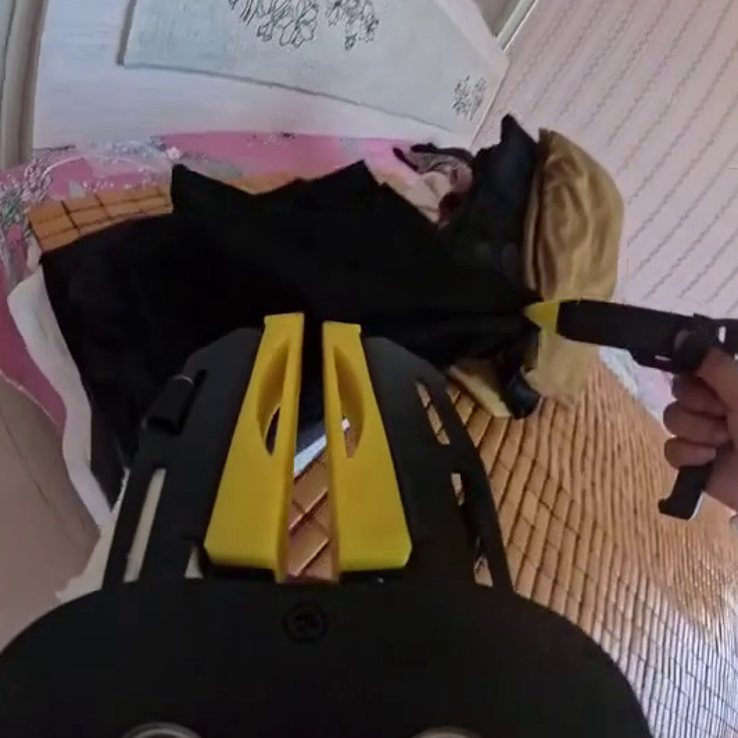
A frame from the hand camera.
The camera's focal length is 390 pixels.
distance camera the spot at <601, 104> 140.2 centimetres
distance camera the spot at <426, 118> 114.0 centimetres
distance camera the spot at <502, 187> 45.3 centimetres
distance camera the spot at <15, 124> 35.2 centimetres
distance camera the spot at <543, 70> 143.6 centimetres
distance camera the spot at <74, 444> 22.4 centimetres
